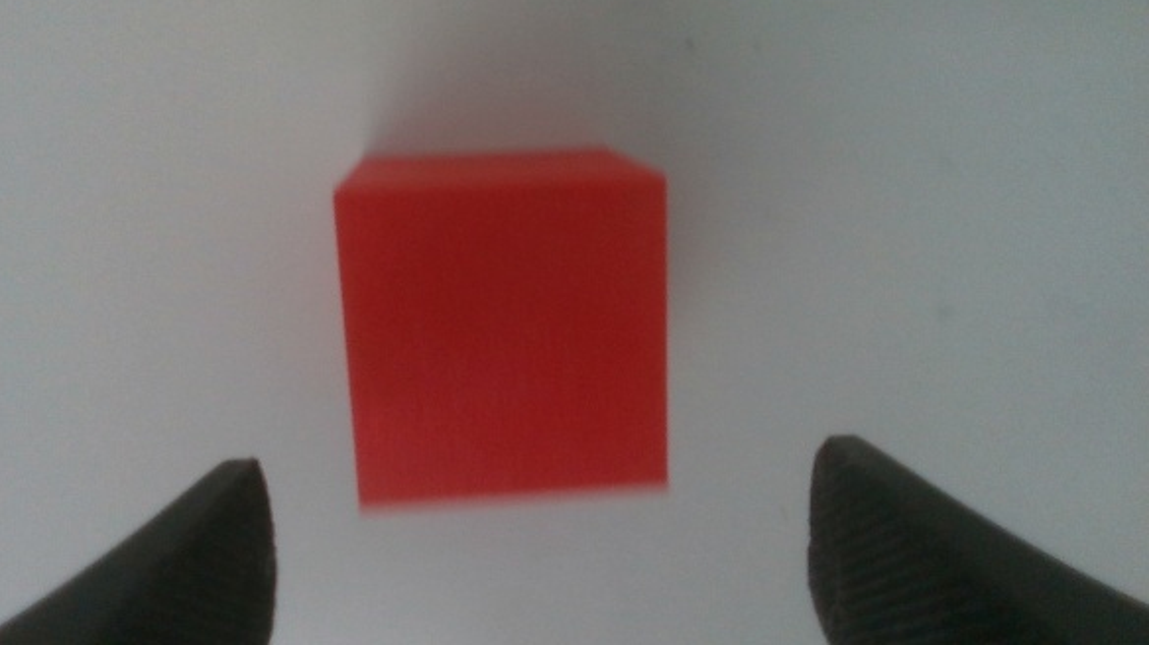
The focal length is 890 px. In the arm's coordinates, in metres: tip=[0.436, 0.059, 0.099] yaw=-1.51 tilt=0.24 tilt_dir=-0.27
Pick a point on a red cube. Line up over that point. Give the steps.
Red cube: pixel (502, 327)
Going straight down, the gripper lands at: (542, 457)
Error right in the picture ≈ -0.005 m
Error up in the picture ≈ 0.021 m
Picture right, in the arm's axes = (cos(yaw), sin(yaw)) = (cos(-1.51), sin(-1.51)) = (0.061, -0.998)
Picture up, in the arm's axes = (-sin(yaw), cos(yaw)) = (0.998, 0.061)
Move = error right × picture right + error up × picture up = -0.005 × (0.061, -0.998) + 0.021 × (0.998, 0.061) = (0.021, 0.006) m
New position = tip + move = (0.436, 0.059) + (0.021, 0.006) = (0.457, 0.065) m
Distance to move = √(0.021² + 0.006²) = 0.022 m
Lined up to begin with (within 0.02 m)? 0.022 ≥ 0.02, so no
